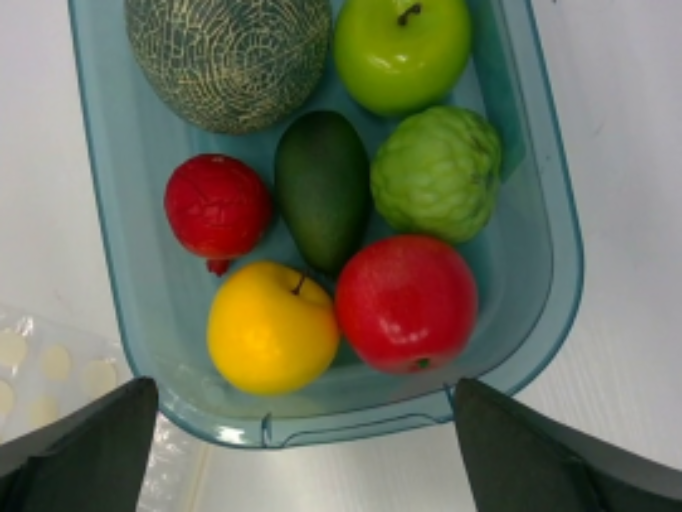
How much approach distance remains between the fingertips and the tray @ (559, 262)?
10.6 cm
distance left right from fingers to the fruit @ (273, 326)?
left: 1.7 cm
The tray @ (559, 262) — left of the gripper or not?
no
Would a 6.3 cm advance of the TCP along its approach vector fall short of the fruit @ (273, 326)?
yes
